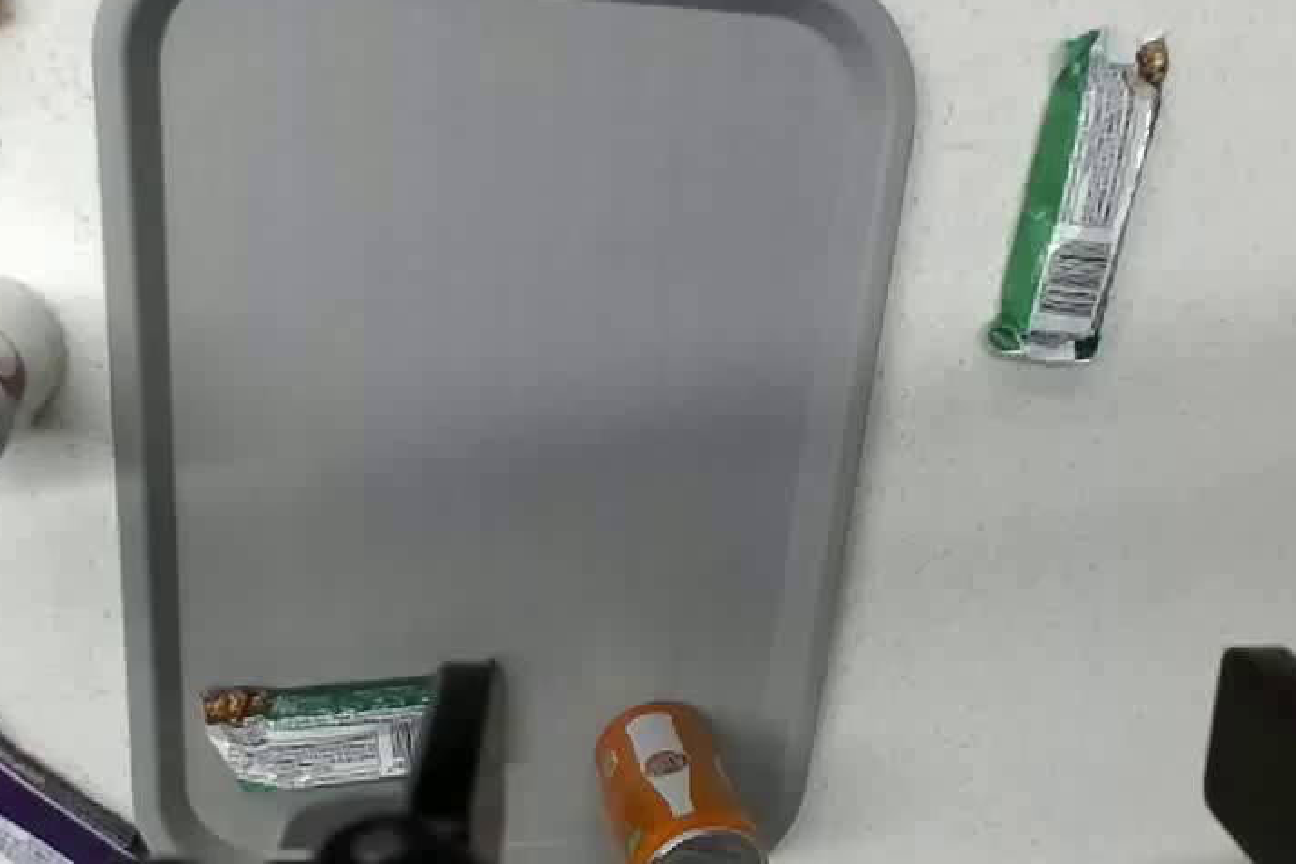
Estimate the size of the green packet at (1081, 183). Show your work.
Actual size ~ 12.2 cm
Edges: (1035, 360), (1114, 59)
Size in pixels = sqrt((1114 - 1035)**2 + (360 - 59)**2) = 311 px
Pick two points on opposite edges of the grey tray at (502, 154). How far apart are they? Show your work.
Actual size ~ 30.4 cm
Edges: (113, 386), (862, 428)
Size in pixels = sqrt((862 - 113)**2 + (428 - 386)**2) = 750 px
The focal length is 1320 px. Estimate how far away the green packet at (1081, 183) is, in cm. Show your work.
Distance = focal length * actual size / size in pixels = 1320 * 12.2 / 311 = 51.8 cm
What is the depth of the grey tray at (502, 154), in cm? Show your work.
Distance = focal length * actual size / size in pixels = 1320 * 30.4 / 750 = 53.5 cm
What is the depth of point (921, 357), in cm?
57.4
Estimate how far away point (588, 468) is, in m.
0.565
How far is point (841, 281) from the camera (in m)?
0.548
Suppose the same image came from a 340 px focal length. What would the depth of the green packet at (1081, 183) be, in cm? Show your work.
Distance = focal length * actual size / size in pixels = 340 * 12.2 / 311 = 13.3 cm
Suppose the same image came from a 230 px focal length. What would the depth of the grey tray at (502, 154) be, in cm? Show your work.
Distance = focal length * actual size / size in pixels = 230 * 30.4 / 750 = 9.3 cm
